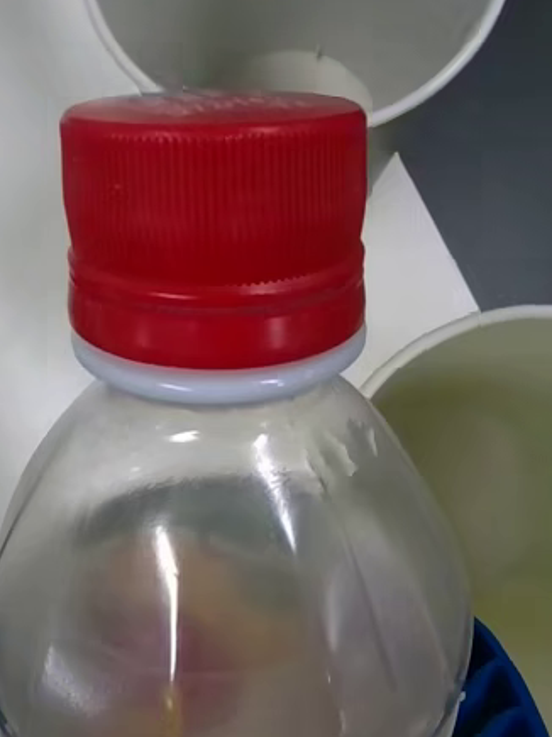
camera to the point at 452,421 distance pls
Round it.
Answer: 51 centimetres
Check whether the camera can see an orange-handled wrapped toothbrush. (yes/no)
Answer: no
